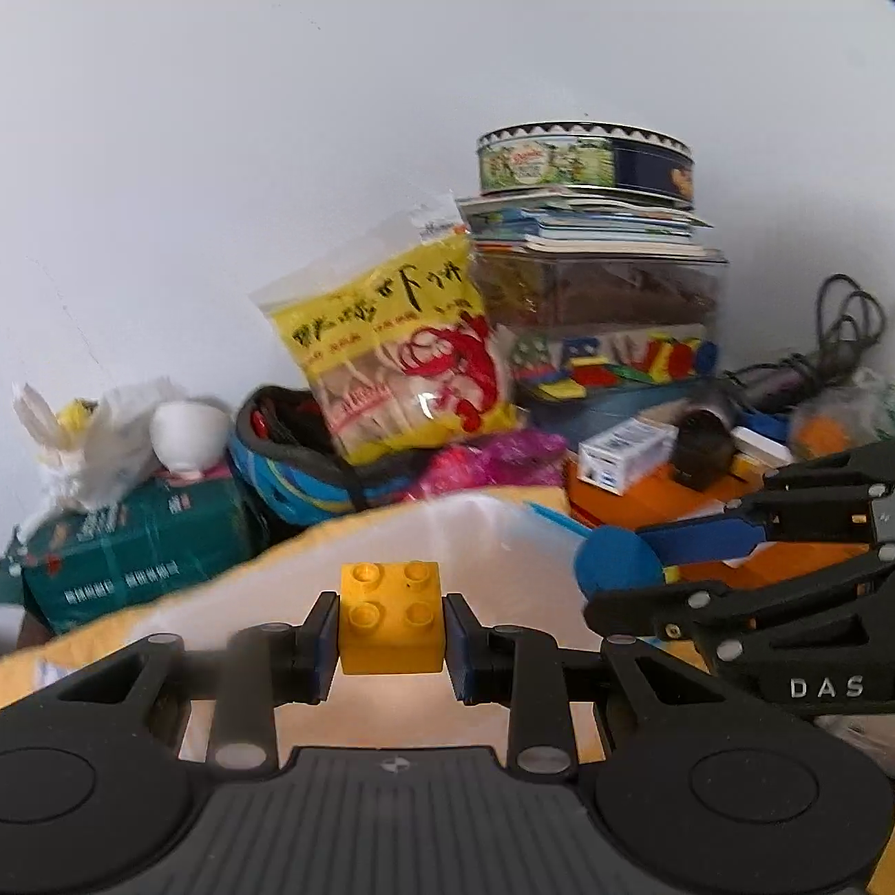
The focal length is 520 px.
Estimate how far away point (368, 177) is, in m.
0.56
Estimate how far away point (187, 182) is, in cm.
49.5
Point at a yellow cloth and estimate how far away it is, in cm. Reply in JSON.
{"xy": [3, 679], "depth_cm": 33.8}
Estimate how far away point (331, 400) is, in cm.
57.8
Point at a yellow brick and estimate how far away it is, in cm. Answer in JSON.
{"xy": [389, 619], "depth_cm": 13.7}
